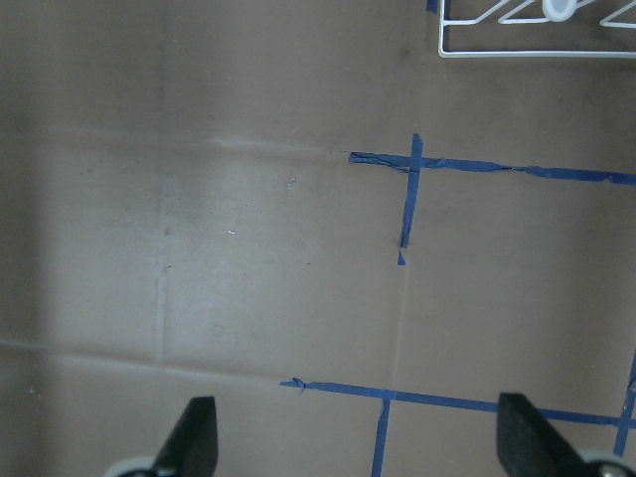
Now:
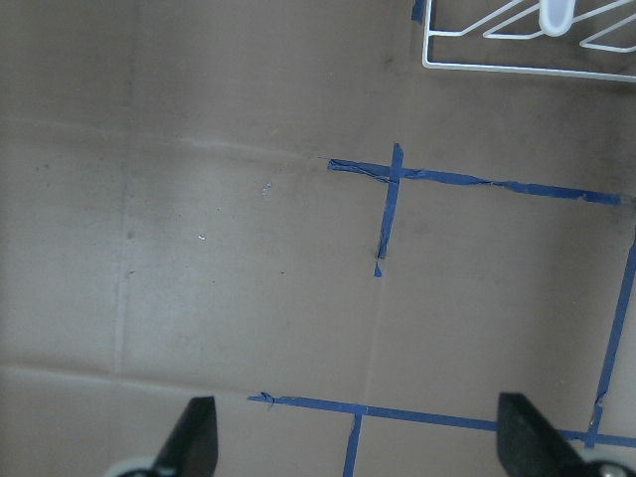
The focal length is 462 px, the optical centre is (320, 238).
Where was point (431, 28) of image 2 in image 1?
[446, 17]
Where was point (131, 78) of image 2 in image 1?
[161, 84]
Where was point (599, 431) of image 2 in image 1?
[632, 417]
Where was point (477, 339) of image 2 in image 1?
[503, 324]
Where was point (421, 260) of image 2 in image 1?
[444, 248]
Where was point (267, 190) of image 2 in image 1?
[292, 185]
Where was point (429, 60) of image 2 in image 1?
[445, 49]
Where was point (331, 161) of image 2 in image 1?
[352, 154]
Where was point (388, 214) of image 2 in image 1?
[409, 203]
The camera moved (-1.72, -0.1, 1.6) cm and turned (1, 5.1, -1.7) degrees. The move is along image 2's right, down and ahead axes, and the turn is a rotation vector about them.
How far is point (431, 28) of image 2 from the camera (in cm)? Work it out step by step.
Match in image 1: (446, 17)
Lens distortion: small
With the camera's turn undone = (446, 17) rotated by (-1, -5.1, 1.7) degrees = (408, 34)
Parallax in x = 408 − 431 = -23 px
Pixels from centre = 408 − 320 = 88 px
Depth = (focal length × move right − pixels from centre × move ahead) / parallax = (462 × (-1.72) − 88 × 1.6) / (-23) = (-794.64 − 140.8) / (-23) = -935.44 / (-23) = 40.7 cm
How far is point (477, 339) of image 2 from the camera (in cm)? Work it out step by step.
Match in image 1: (503, 324)
Lens distortion: small
With the camera's turn undone = (503, 324) rotated by (-1, -5.1, 1.7) degrees = (455, 334)
Parallax in x = 455 − 477 = -22 px
Pixels from centre = 455 − 320 = 135 px
Depth = (focal length × move right − pixels from centre × move ahead) / parallax = (462 × (-1.72) − 135 × 1.6) / (-22) = (-794.64 − 216) / (-22) = -1010.64 / (-22) = 45.9 cm
